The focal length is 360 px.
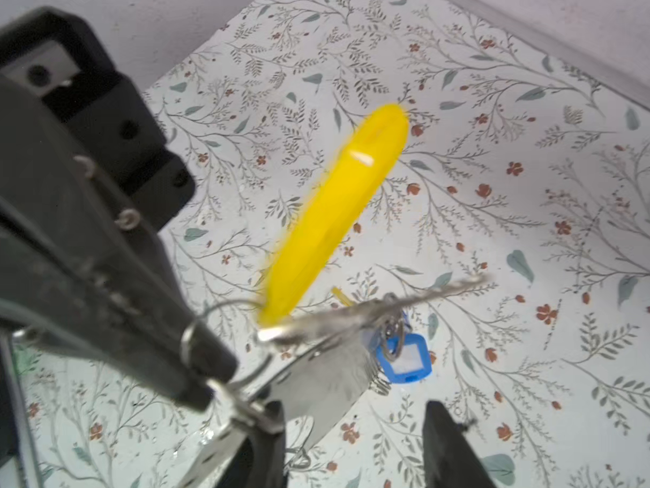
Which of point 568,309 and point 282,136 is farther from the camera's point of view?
point 282,136

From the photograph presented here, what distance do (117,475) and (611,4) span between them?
681 millimetres

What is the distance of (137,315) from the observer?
74 millimetres

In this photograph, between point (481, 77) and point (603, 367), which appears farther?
point (481, 77)

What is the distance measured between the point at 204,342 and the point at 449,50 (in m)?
0.481

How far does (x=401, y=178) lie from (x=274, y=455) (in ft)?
1.142

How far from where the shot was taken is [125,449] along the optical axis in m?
0.393

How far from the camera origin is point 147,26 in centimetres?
59.5

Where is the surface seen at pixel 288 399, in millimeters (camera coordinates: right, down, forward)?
(-8, 33, 87)

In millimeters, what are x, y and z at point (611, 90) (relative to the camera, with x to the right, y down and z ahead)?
(314, -158, 357)

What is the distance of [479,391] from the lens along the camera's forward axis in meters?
0.309

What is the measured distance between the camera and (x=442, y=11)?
0.465 metres

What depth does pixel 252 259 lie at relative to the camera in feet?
1.388

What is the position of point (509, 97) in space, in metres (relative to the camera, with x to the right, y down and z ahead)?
(0.216, -0.161, 0.391)

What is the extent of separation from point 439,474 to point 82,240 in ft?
0.293

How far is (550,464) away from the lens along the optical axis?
0.910ft

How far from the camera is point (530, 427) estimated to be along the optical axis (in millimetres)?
289

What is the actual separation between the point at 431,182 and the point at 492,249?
0.095 metres

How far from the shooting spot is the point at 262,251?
1.388ft

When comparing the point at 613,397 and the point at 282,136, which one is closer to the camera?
the point at 613,397

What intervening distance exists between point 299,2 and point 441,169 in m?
0.375

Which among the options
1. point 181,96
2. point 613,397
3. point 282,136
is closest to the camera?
point 613,397

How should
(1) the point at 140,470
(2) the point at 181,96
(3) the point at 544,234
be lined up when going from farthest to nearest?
(2) the point at 181,96, (1) the point at 140,470, (3) the point at 544,234
